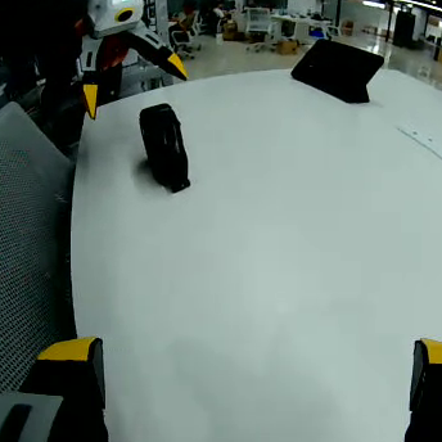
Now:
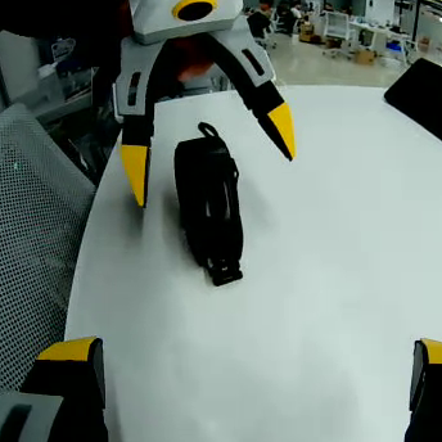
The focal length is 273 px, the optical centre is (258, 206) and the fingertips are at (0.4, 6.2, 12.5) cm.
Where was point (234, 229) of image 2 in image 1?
[182, 157]
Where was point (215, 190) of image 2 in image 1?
[168, 126]
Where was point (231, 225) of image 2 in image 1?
[180, 154]
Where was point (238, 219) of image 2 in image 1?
[183, 150]
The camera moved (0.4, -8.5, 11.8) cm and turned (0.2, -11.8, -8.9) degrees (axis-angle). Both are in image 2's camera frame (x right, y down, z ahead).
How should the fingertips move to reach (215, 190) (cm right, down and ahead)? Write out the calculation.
In image 1: (168, 126)
Lens distortion: too large to triangulate
Depth: about 19.6 cm
Right of the camera = (x - centre x) * depth / focal length = (215 - 258) * 19.6 / 273 = -3.1 cm
Down from the camera = (y - centre y) * depth / focal length = (190 - 206) * 19.6 / 273 = -1.1 cm
Offset = (right, down, depth) - fingertips = (-3.1, -1.1, 19.6) - (0.4, 6.2, 12.5) = (-3.5, -7.3, 7.1) cm
Between the fingers? no
